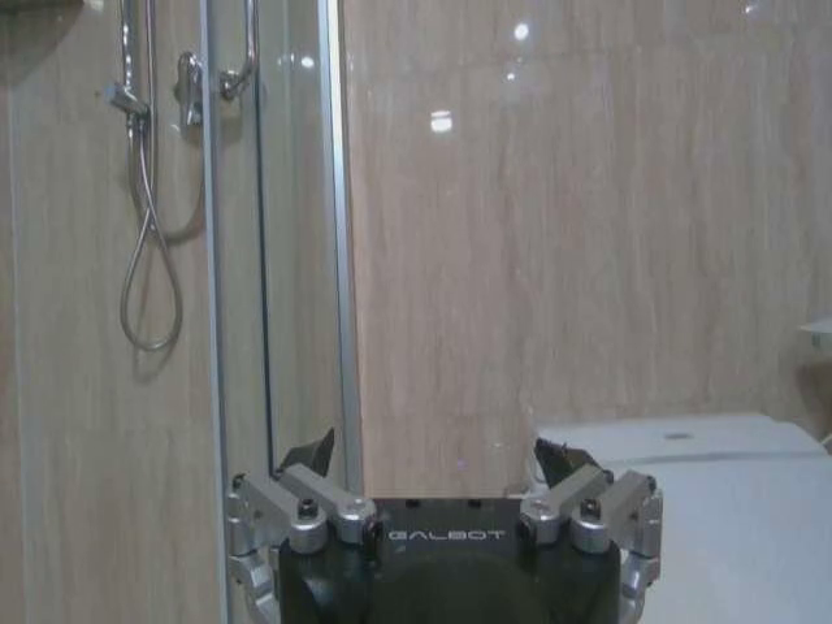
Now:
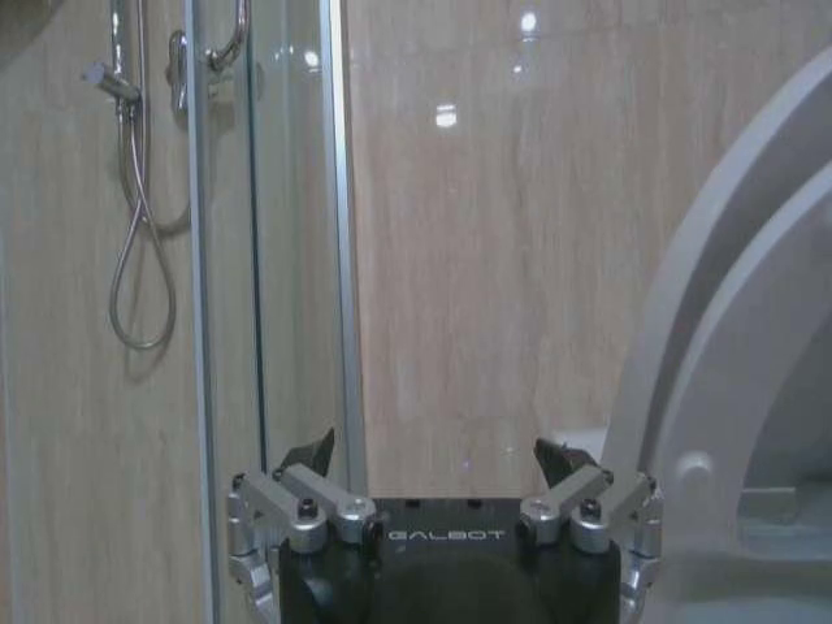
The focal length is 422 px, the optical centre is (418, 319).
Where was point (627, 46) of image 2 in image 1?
[606, 67]
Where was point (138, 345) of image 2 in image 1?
[146, 346]
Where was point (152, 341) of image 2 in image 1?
[160, 342]
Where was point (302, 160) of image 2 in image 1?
[303, 174]
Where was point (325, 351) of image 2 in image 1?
[324, 352]
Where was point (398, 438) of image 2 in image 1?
[392, 433]
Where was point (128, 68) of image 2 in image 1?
[137, 84]
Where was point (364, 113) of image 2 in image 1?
[361, 128]
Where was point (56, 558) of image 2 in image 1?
[67, 549]
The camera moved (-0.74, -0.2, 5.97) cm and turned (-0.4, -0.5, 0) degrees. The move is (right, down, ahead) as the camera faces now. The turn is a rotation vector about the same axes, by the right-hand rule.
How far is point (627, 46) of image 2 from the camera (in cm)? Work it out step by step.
In image 1: (606, 67)
Lens distortion: small, but non-square pixels can throw off triangulation
Depth by eye ≈ 87.8 cm
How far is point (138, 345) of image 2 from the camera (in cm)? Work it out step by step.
In image 1: (146, 346)
Lens distortion: small
Without the rotation = (146, 346) rotated by (0.4, 0.5, 0) degrees = (151, 343)
Disparity in x = 151 - 138 = 13 px
Pixels from centre = 151 - 418 = -267 px
Depth = (focal length × move right - pixels from centre × move ahead) / disparity = (422 × (-0.74) - (-267) × 5.97) / 13 = (-312.28 - (-1593.99)) / 13 = 1281.71 / 13 = 98.6 cm
